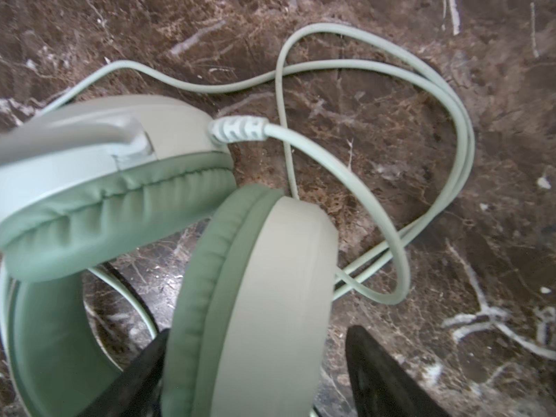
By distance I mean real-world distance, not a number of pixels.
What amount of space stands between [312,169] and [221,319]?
10.9cm

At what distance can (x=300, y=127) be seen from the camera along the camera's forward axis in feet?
0.498

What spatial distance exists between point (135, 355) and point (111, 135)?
177mm

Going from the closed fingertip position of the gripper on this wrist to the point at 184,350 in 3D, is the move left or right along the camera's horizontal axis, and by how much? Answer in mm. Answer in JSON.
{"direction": "left", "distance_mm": 19}

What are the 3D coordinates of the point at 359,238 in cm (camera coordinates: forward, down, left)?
(15.3, 1.8, -5.1)

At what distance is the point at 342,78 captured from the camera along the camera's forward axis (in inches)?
5.80

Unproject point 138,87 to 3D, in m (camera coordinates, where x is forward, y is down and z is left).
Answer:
(0.161, -0.082, 0.101)

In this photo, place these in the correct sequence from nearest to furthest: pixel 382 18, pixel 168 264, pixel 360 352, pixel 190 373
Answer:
pixel 190 373, pixel 360 352, pixel 382 18, pixel 168 264

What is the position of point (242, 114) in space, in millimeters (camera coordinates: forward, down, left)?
(155, -59, 24)

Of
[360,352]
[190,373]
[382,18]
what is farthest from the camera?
[382,18]

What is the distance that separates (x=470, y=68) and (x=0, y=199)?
22.0 cm

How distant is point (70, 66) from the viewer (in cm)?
16.6

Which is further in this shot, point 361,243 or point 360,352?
point 361,243

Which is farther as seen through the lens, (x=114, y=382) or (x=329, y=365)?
(x=329, y=365)

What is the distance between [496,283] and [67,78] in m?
0.319

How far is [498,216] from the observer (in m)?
0.144

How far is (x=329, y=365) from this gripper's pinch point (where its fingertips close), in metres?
0.091

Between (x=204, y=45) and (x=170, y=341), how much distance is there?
0.546 ft

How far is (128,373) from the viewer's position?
66 mm

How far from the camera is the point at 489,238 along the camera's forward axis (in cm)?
14.5

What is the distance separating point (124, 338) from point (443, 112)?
0.866ft

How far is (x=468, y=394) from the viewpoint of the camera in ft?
0.499

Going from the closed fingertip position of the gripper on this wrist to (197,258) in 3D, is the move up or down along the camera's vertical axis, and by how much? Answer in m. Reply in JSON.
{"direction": "up", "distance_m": 0.035}

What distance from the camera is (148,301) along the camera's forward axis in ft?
0.562

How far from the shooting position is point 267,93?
0.153 meters

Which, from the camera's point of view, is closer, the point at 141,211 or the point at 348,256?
the point at 141,211

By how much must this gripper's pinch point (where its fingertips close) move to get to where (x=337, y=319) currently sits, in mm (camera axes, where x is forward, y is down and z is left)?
(63, 19, -46)
